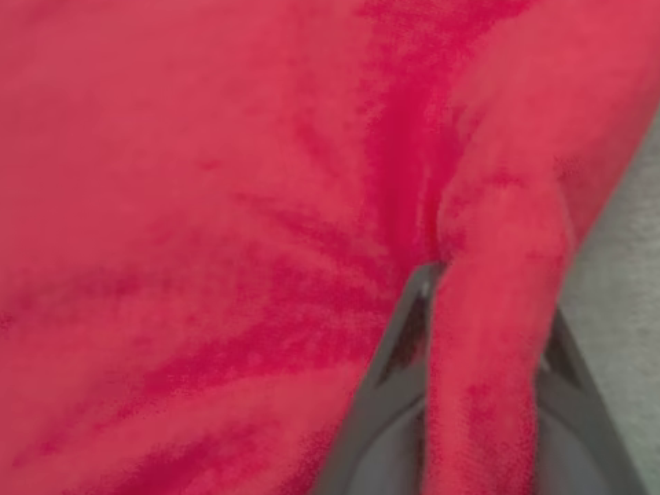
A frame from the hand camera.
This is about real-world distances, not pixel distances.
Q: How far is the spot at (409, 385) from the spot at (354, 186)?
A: 4cm
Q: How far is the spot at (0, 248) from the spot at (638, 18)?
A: 11cm
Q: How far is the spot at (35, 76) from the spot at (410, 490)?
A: 11cm
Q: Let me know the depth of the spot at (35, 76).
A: 14cm
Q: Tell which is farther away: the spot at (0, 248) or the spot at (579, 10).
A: The spot at (0, 248)
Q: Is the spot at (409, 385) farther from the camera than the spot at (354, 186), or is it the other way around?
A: The spot at (354, 186)
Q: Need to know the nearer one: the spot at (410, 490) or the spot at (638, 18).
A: The spot at (410, 490)
